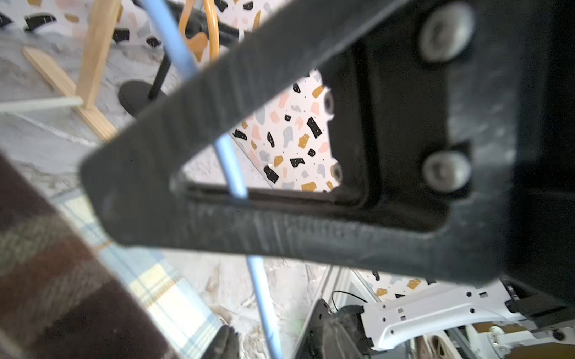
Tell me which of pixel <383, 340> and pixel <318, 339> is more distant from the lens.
Pixel <318, 339>

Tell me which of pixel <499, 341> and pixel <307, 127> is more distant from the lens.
Pixel <499, 341>

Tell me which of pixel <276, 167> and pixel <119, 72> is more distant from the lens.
Pixel <276, 167>

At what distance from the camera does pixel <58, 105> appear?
37.2 centimetres

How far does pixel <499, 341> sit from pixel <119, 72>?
130.1 centimetres

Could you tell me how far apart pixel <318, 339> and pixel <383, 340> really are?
14.6 centimetres

